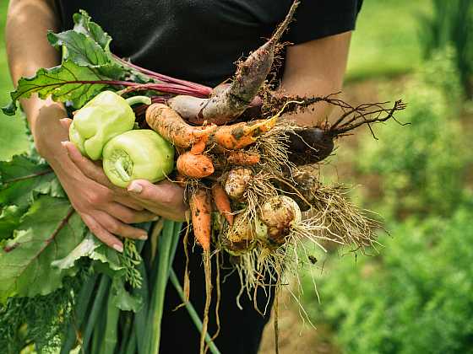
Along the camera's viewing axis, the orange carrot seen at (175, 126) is 119.5 centimetres out.
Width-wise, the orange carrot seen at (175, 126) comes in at 3.2 centimetres.
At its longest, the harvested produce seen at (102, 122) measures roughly 9.8 centimetres.
